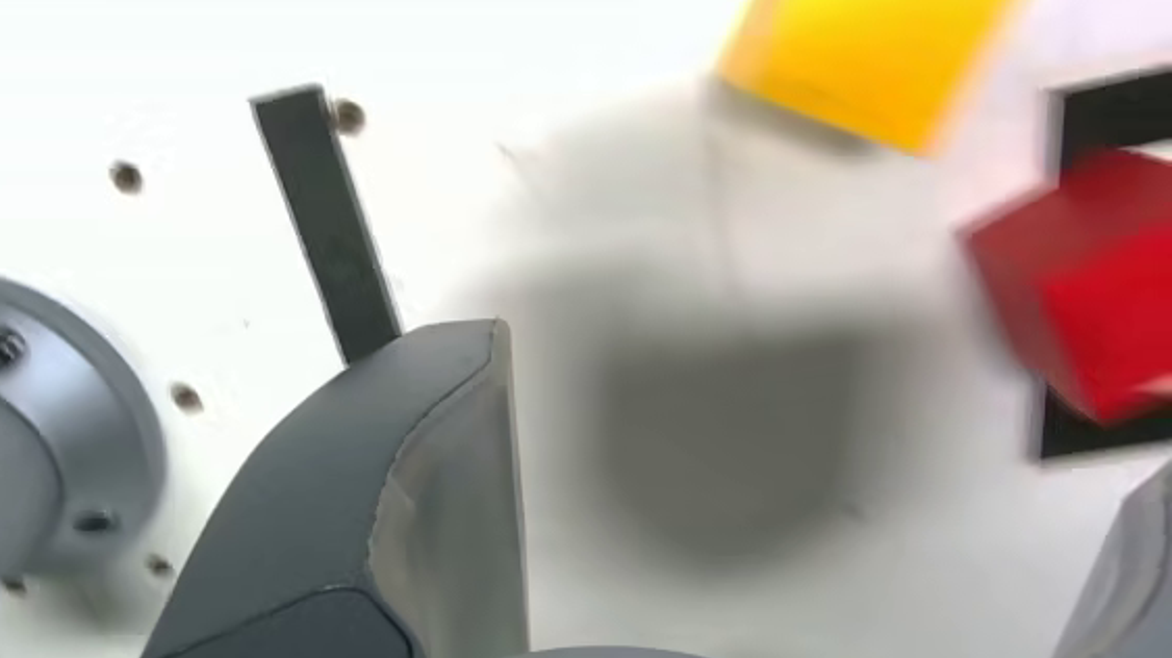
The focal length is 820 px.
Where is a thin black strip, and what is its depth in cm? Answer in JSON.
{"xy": [300, 140], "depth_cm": 21.0}
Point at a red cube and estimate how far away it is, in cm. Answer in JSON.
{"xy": [1073, 261], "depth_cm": 17.3}
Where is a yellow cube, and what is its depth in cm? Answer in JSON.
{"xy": [877, 5], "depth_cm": 15.0}
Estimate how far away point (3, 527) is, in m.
0.216
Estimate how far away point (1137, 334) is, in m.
0.169
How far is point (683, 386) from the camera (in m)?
0.233
